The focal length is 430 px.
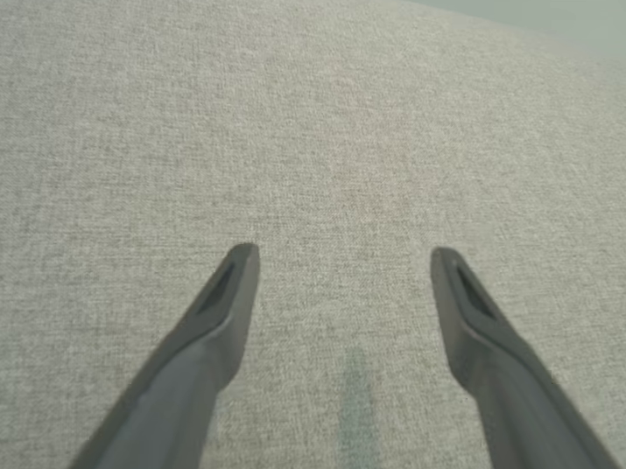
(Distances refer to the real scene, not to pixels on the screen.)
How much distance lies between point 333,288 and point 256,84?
0.344 ft

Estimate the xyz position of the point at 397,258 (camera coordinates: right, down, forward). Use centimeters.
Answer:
(3.2, 0.9, 16.1)

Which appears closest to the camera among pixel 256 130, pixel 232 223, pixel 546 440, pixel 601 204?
pixel 546 440

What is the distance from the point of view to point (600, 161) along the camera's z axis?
237mm

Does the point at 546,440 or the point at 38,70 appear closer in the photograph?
the point at 546,440

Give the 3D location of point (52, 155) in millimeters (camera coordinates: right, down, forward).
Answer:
(-90, -28, 149)

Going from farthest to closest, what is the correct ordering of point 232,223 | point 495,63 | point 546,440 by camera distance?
point 495,63
point 232,223
point 546,440

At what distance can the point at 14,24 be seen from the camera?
0.590 ft

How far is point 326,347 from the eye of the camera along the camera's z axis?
0.14 m

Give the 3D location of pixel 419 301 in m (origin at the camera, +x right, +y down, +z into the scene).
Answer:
(0.039, 0.024, 0.154)

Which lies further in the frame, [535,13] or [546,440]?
[535,13]

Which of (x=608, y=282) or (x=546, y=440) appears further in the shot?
(x=608, y=282)

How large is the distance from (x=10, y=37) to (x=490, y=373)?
0.703 feet

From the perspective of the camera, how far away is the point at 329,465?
0.12 meters

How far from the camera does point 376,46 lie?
0.804ft

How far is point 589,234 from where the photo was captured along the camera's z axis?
199 mm

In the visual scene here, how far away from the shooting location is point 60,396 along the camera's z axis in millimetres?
112

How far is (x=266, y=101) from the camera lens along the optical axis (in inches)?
7.53

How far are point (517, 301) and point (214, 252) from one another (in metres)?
0.12

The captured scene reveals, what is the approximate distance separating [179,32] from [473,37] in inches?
7.85

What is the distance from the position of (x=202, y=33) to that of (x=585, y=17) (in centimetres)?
77.4

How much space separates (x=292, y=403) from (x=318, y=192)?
8.0 cm

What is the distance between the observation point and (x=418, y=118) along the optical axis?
0.698 ft
